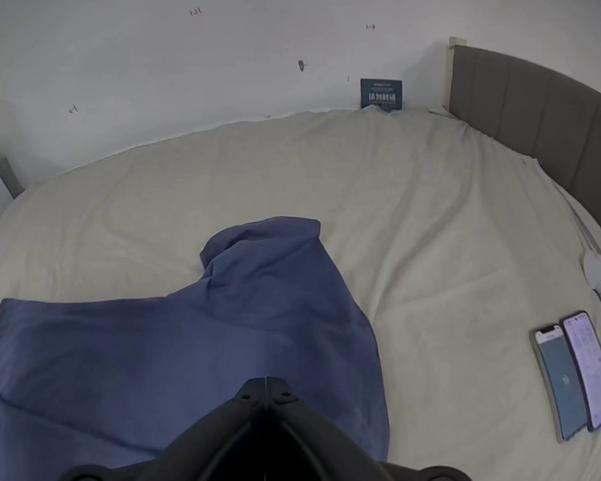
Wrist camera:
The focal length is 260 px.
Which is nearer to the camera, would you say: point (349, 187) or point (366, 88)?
It's point (349, 187).
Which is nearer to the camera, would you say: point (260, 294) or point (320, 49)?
It's point (260, 294).
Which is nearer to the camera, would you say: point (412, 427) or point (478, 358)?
It's point (412, 427).
